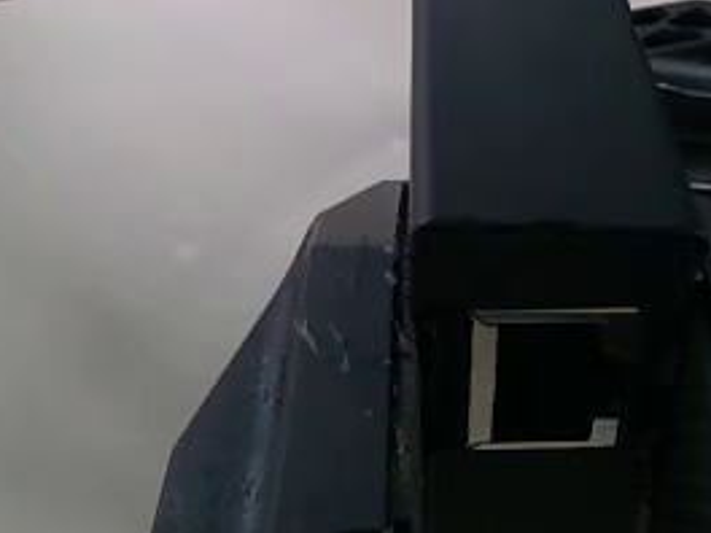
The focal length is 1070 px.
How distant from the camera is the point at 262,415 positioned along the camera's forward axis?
0.214 ft

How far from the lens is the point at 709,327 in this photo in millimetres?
72

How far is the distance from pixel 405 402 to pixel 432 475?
0.017 meters

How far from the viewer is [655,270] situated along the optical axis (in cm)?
7.2

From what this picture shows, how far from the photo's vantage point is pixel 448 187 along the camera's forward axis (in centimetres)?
7.4

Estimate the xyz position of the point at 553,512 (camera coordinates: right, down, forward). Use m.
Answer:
(0.015, 0.019, 0.083)

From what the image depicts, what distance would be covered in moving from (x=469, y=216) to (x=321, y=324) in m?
0.012

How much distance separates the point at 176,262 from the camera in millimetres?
233

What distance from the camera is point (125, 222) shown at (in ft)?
0.774

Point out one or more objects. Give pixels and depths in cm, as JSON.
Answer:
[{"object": "box", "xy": [529, 292], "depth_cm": 7.3}]

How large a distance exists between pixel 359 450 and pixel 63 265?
17.0 cm

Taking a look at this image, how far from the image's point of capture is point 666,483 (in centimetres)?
7.9

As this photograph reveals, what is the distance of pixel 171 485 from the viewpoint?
0.217 ft

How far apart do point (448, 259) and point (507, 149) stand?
0.43 inches

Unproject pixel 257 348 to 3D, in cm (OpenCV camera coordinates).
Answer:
(-0.6, 0.5, 7.1)
